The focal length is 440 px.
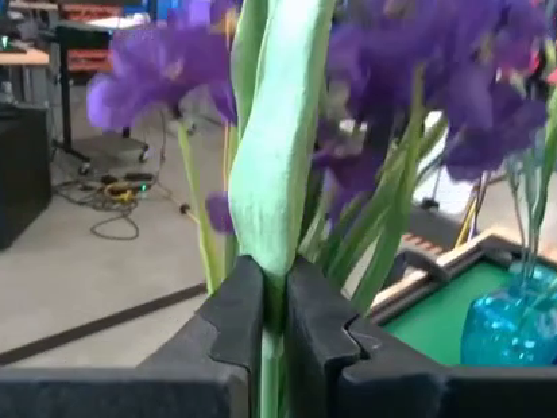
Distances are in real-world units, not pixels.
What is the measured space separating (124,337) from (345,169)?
165.6cm

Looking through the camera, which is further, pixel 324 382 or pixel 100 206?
pixel 100 206

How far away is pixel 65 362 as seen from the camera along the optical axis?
4.692 ft

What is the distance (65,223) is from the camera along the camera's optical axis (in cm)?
229.4

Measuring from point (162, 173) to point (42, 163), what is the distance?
962 mm

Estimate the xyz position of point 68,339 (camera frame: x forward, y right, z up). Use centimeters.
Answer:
(153.1, -77.5, -48.1)

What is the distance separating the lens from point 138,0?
296.2 cm

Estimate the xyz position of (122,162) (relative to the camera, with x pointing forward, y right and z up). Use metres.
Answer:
(3.178, -1.183, 0.351)

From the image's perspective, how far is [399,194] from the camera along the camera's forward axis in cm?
13.0

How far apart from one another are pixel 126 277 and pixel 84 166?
133.9cm

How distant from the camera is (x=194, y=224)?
250.5cm

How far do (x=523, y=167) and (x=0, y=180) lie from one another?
210.3cm

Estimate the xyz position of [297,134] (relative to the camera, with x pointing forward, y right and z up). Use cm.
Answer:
(9.7, 0.4, 1.6)

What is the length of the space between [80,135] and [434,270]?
11.214 feet

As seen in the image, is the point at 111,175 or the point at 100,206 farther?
the point at 111,175

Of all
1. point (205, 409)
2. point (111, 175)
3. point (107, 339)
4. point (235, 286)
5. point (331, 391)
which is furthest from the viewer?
point (111, 175)

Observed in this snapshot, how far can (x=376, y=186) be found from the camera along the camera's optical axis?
127 millimetres

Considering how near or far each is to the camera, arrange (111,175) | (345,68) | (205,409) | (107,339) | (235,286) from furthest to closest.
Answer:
(111,175) → (107,339) → (345,68) → (235,286) → (205,409)

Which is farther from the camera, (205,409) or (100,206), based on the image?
(100,206)

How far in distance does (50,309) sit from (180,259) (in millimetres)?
655

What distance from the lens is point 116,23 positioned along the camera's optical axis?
108.91 inches

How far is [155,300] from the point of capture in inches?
71.46

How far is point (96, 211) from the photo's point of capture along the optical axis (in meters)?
2.476
